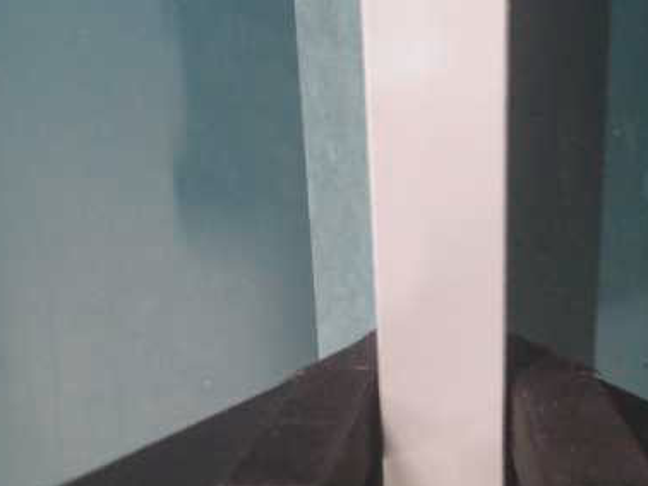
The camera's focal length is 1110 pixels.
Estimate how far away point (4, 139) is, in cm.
17.4
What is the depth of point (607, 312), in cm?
18.1
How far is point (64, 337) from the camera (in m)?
0.188
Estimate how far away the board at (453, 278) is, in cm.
12.0
